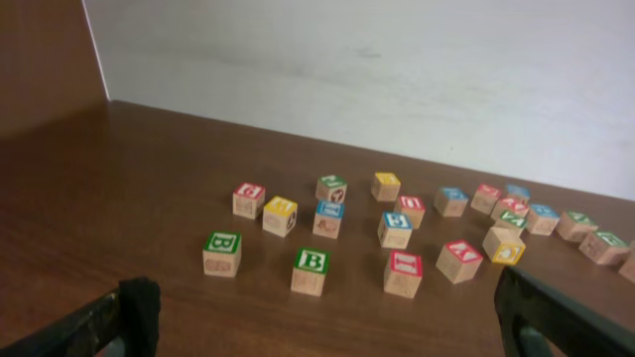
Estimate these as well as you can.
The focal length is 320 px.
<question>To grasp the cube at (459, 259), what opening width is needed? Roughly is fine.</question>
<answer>about 2 inches</answer>
